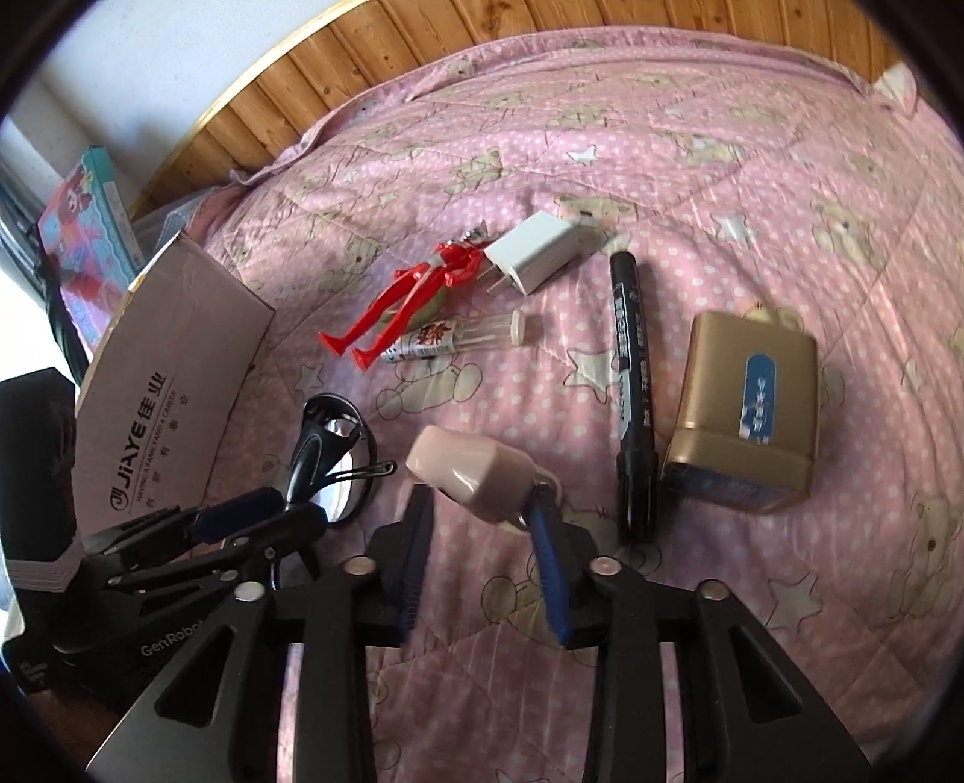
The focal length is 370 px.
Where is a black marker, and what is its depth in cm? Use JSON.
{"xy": [630, 385], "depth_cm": 13.5}
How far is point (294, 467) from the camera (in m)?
0.160
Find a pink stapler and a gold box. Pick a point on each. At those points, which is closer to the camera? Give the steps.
Pink stapler: at (475, 470), depth ≈ 10.7 cm
Gold box: at (748, 410), depth ≈ 8.2 cm
Comparison: 8.2 < 10.7
Closer: gold box
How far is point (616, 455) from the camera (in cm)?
13.6
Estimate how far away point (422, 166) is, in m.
0.303
